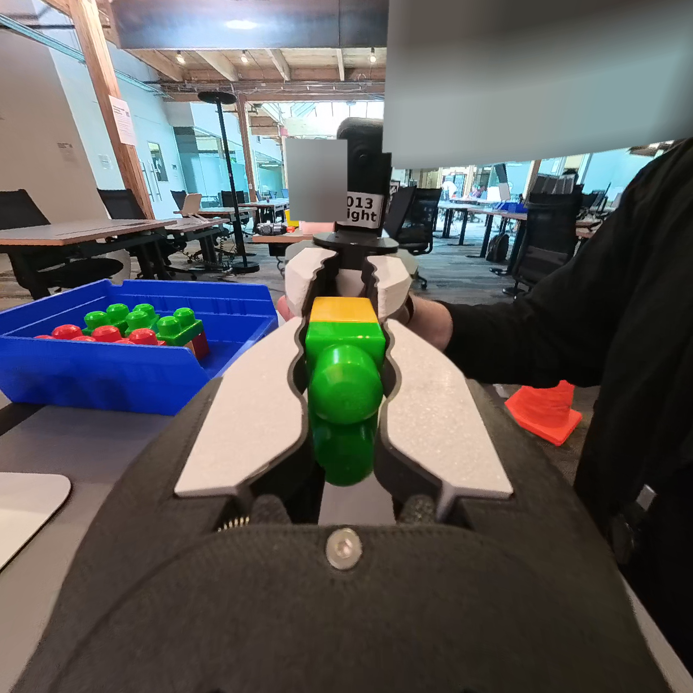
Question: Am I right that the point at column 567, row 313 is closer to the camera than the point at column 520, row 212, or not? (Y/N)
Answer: Y

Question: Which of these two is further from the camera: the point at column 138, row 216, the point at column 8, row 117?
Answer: point at column 8, row 117

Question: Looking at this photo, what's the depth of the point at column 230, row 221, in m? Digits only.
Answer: 3.74

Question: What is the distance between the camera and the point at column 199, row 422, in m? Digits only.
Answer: 0.08

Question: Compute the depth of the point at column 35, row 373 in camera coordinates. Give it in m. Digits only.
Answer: 0.32

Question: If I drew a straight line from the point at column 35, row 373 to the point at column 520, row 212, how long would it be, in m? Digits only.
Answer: 4.36

